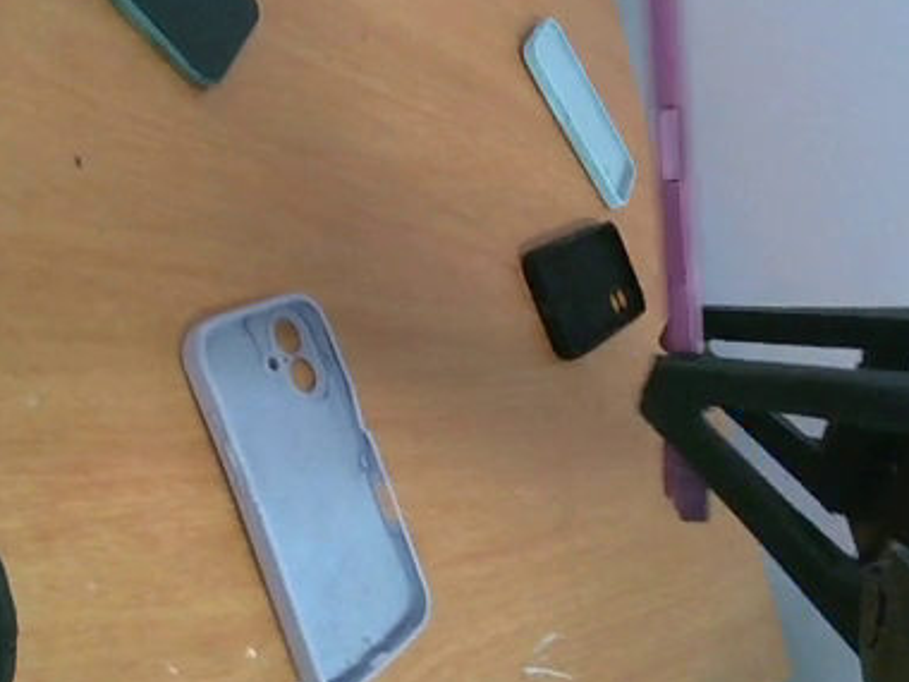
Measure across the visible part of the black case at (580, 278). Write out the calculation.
Actual span ≈ 7.5 cm
Edges: (564, 237), (604, 337)
Span in pixels = √((604 − 564)² + (337 − 237)²) = 108 px
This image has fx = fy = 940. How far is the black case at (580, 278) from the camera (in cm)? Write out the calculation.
Distance from the camera = focal length × actual span ÷ span in pixels = 940 × 7.5 ÷ 108 = 65.3 cm
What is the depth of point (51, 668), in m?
0.273
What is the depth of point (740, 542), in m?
0.745
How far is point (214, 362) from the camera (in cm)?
35.8
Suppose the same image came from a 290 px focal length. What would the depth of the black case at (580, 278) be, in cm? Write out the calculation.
Distance from the camera = focal length × actual span ÷ span in pixels = 290 × 7.5 ÷ 108 = 20.1 cm
